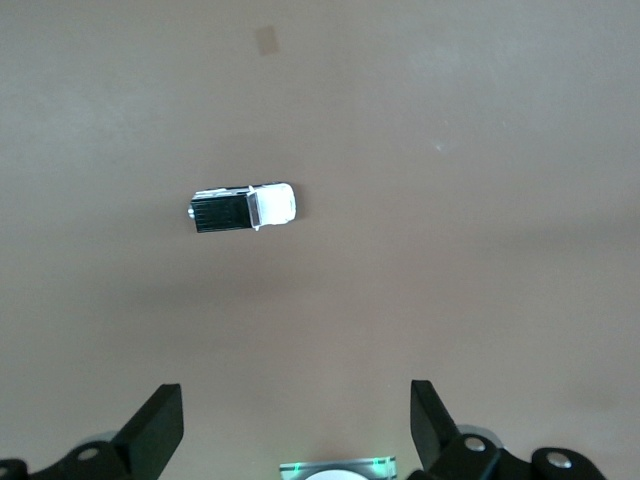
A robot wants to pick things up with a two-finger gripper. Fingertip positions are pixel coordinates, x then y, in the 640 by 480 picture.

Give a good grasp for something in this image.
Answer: [[238, 182], [248, 231]]

